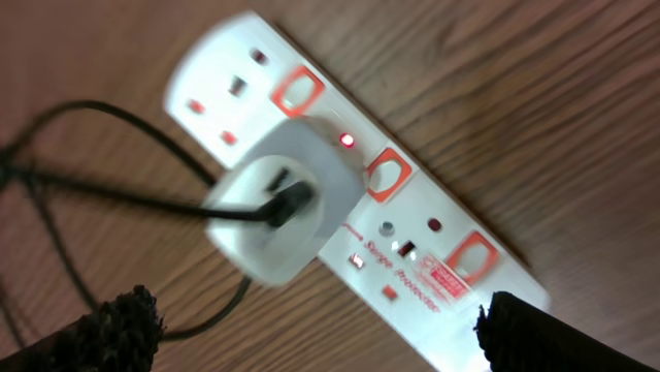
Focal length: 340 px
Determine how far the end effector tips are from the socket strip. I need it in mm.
approximately 71 millimeters
